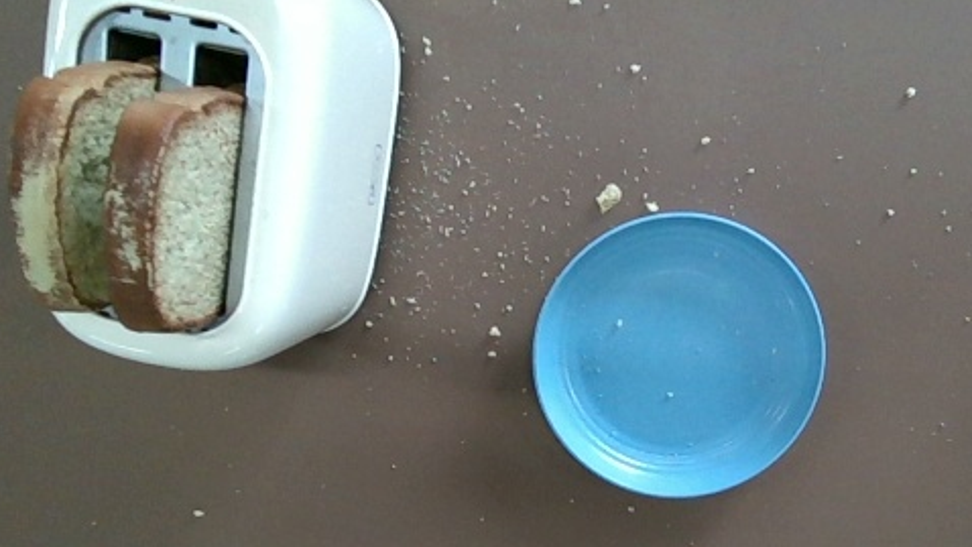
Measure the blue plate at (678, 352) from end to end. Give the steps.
Actual size ≈ 19.6 cm
Endpoints: (533, 355), (824, 355)
Size in the image = 824 − 533 = 291 px
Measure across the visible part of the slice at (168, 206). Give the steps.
Actual size ≈ 10.2 cm
Endpoints: (156, 330), (181, 89)
Size in the image = √((181 − 156)² + (330 − 89)²) = 242 px
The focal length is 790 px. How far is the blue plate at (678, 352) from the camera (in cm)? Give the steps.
Depth = focal length × actual size ÷ size in the image = 790 × 19.6 ÷ 291 = 53.2 cm
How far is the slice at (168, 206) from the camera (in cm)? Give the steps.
Depth = focal length × actual size ÷ size in the image = 790 × 10.2 ÷ 242 = 33.3 cm
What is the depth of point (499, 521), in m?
0.581
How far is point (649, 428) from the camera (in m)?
0.560
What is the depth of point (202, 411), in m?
0.564
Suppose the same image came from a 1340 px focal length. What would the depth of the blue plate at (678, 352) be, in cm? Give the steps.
Depth = focal length × actual size ÷ size in the image = 1340 × 19.6 ÷ 291 = 90.3 cm
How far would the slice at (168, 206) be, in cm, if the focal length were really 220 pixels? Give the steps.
Depth = focal length × actual size ÷ size in the image = 220 × 10.2 ÷ 242 = 9.3 cm
